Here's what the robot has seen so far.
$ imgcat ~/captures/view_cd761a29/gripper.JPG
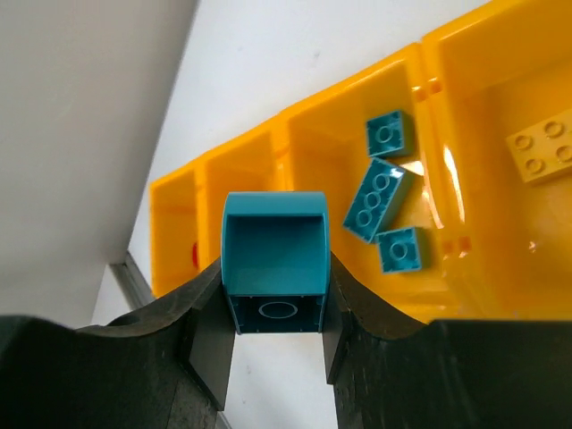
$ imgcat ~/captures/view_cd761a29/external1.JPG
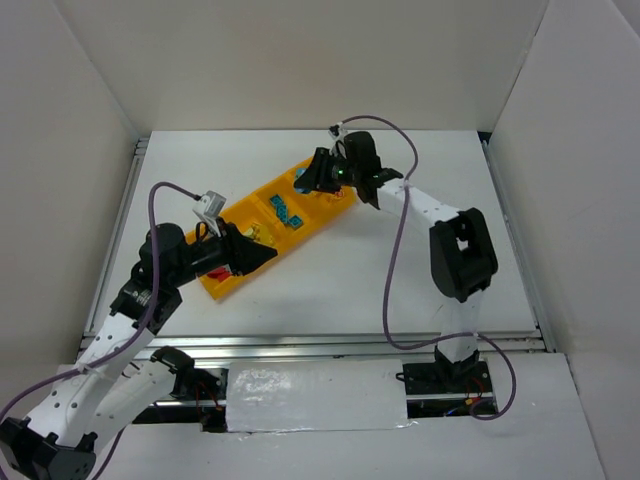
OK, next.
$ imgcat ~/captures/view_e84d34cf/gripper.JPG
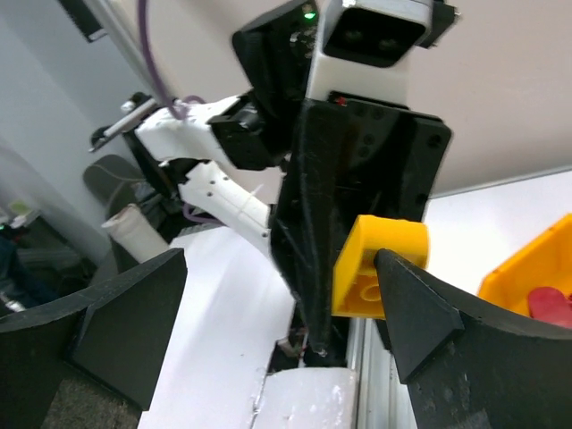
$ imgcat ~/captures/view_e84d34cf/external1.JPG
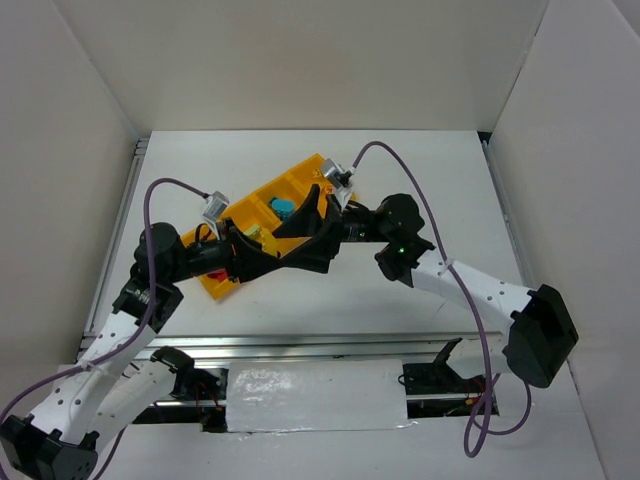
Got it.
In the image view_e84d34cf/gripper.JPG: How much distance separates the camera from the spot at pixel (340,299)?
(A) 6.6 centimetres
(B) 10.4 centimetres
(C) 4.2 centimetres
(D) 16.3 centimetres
D
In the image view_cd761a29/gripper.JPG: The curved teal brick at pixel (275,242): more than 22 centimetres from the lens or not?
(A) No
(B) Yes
A
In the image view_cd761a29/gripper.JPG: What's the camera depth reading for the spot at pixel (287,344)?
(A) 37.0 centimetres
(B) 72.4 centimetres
A
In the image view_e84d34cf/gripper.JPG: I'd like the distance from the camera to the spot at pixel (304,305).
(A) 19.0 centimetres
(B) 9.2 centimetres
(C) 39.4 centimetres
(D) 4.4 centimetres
A
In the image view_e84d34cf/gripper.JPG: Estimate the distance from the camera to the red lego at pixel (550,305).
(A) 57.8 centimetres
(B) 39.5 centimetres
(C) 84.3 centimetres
B
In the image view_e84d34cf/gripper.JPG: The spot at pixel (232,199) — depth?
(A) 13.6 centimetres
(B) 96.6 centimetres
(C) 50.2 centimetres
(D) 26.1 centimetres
C
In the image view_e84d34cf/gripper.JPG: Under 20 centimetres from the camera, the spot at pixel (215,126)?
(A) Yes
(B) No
B
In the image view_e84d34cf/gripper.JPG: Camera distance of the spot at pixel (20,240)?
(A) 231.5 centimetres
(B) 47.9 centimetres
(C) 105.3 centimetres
A
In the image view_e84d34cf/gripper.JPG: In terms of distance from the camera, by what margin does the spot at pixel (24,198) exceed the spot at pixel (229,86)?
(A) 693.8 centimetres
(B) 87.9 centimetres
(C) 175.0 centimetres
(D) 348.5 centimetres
C
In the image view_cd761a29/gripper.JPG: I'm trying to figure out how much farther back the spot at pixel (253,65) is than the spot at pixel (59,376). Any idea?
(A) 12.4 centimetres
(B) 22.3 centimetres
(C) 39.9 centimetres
C
